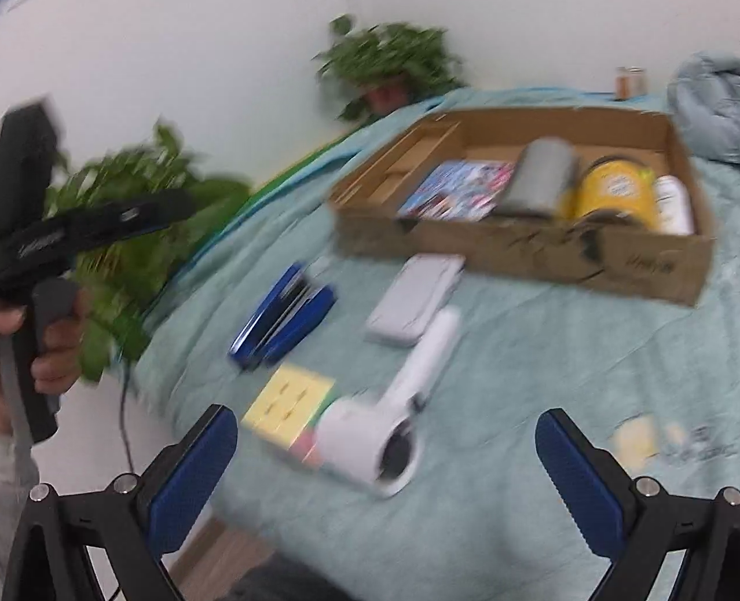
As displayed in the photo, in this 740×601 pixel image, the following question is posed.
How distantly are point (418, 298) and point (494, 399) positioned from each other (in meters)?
0.121

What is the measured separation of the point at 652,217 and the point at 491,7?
0.999m

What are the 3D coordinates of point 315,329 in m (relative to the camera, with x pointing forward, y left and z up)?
(0.381, 0.058, -0.031)

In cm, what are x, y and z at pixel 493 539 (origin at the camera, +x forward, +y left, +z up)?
(17.0, -7.3, -14.5)

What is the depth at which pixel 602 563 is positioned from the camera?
129mm

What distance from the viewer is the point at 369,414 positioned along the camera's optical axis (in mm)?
216

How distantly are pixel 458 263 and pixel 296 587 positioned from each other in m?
0.371

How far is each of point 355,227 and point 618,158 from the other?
0.301m

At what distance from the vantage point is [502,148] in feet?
1.864

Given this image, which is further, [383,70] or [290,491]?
[383,70]

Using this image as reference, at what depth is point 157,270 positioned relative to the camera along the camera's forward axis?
464mm

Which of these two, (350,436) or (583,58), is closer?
(350,436)

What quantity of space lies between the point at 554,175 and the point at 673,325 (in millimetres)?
181

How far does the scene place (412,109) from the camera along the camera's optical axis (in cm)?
87.6

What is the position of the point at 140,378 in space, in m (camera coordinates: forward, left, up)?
(0.411, 0.318, -0.106)

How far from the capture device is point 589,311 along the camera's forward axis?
27.0 centimetres

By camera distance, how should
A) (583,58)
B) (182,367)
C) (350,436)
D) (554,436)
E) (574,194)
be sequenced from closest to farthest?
(554,436), (350,436), (574,194), (182,367), (583,58)

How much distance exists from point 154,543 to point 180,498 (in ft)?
0.048

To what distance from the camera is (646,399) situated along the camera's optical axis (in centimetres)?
19.1

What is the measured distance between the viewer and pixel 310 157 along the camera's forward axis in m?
1.031

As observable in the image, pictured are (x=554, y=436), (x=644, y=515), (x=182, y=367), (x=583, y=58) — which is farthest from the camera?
(x=583, y=58)

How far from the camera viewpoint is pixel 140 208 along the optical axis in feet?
0.505

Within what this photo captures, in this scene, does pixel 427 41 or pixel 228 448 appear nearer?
pixel 228 448
